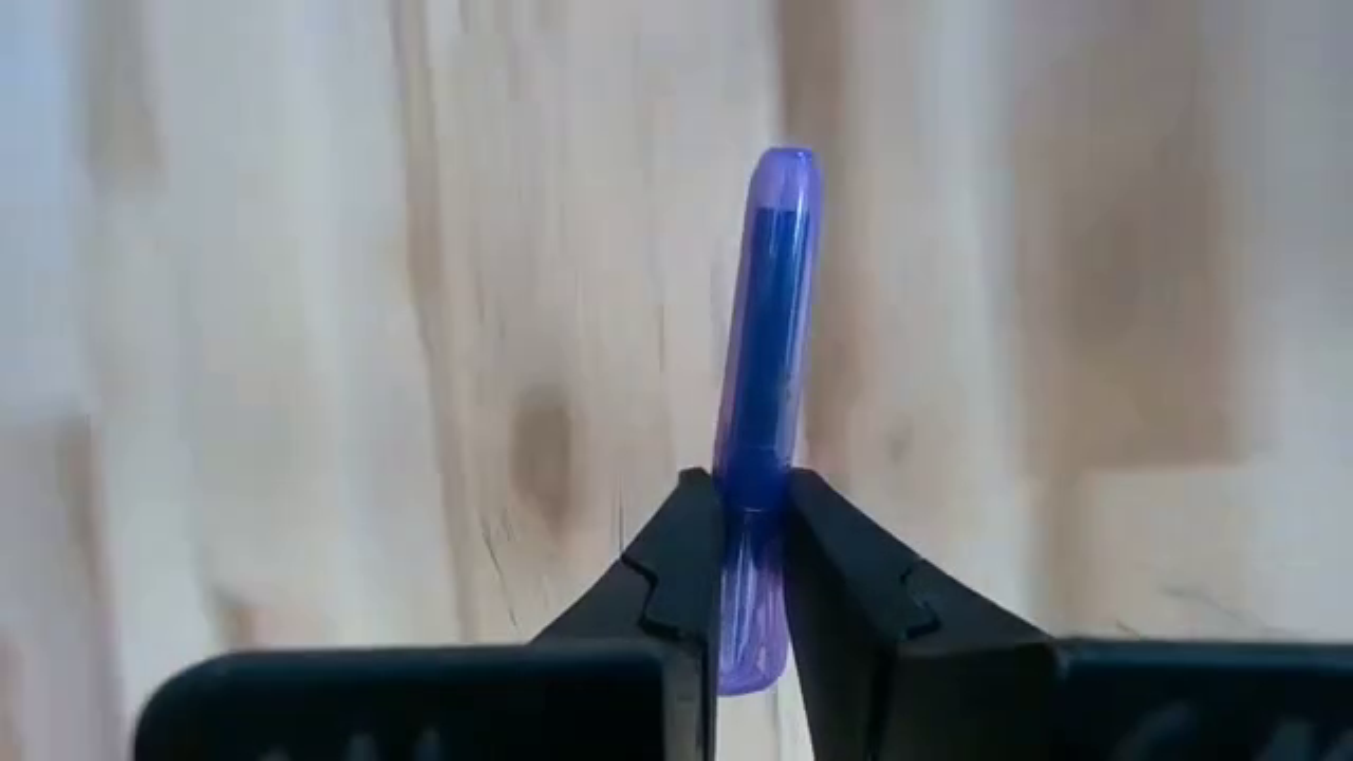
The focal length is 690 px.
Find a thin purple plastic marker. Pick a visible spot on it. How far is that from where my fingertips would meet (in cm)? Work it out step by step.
Where the fingertips would meet: pixel (755, 499), depth ≈ 10.9 cm
Thin purple plastic marker: pixel (764, 379), depth ≈ 9.4 cm
Ahead = object depth - fingertip depth = 9.4 - 10.9 = -1.5 cm
Right of the fingertips ≈ 0.0 cm
Down from the fingertips ≈ -1.9 cm
Total distance = sqrt(ahead^2 + right^2 + down^2) = sqrt((-1.5)^2 + 0.0^2 + (-1.9)^2) = 2.4 cm
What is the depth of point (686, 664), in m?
0.048
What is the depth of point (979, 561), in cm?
13.5
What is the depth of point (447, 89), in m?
0.159
